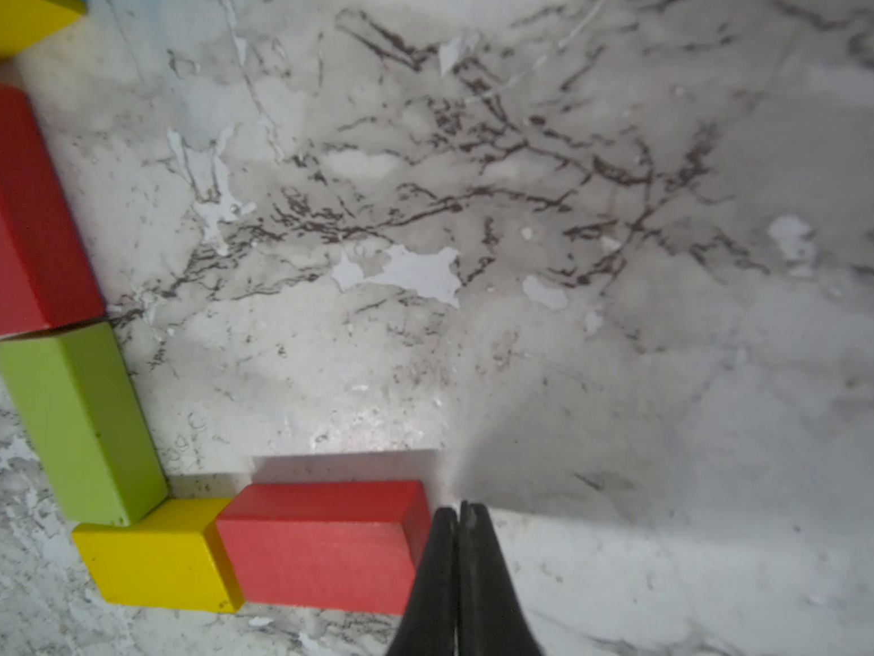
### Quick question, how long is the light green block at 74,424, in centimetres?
Estimated 6.0 centimetres.

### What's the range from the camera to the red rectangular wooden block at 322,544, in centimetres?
It's roughly 10.4 centimetres from the lens.

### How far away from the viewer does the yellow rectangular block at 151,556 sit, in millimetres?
It's 122 millimetres away.

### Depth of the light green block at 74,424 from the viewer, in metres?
It's 0.113 metres away.

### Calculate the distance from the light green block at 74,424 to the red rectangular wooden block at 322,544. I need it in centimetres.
Roughly 8.3 centimetres.

